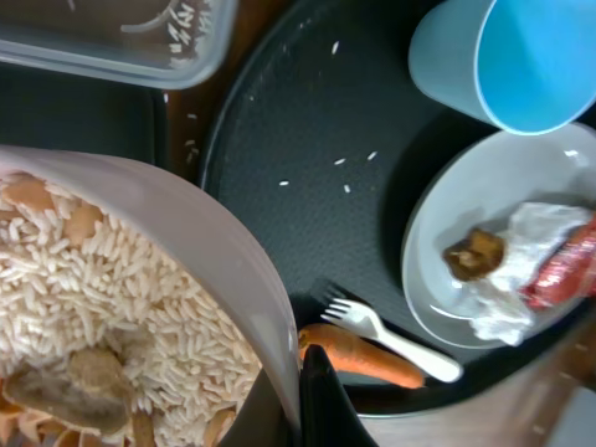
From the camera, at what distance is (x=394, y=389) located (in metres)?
0.35

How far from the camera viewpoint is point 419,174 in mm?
284

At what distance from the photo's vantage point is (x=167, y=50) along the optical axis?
0.22 m

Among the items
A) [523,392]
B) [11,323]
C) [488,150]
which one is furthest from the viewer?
[523,392]

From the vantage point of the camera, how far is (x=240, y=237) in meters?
0.10

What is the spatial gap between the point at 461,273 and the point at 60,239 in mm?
266

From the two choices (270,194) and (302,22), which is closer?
(302,22)

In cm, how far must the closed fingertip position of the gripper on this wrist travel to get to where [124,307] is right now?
6.3

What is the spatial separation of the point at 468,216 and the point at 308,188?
5.06 inches

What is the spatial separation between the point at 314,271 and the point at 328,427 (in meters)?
0.23

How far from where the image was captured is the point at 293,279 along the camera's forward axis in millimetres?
291

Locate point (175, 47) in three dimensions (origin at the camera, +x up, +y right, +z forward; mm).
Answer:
(97, -67, 222)

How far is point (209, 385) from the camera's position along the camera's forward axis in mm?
128

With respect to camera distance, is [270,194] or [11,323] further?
[270,194]

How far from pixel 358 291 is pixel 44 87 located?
23.9cm

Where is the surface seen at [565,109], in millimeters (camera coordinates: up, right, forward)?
(56, 133, 197)

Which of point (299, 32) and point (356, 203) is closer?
point (299, 32)

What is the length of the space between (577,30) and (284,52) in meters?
0.15

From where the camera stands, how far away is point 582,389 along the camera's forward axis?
0.42 m

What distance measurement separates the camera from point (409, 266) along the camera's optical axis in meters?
0.29

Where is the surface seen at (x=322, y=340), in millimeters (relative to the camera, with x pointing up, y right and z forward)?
(-84, 17, 287)

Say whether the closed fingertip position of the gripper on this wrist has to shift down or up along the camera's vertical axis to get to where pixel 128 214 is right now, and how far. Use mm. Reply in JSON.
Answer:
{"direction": "up", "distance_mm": 36}

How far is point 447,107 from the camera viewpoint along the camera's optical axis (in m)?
0.27

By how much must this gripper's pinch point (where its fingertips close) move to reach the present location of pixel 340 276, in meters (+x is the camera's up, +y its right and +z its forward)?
(-0.005, 0.032, 0.205)

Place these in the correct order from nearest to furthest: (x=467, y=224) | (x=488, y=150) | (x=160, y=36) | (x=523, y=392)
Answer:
(x=160, y=36) → (x=488, y=150) → (x=467, y=224) → (x=523, y=392)

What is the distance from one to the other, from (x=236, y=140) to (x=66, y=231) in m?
0.14

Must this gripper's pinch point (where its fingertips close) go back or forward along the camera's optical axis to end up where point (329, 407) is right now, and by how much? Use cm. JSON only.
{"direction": "back", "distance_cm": 3.1}
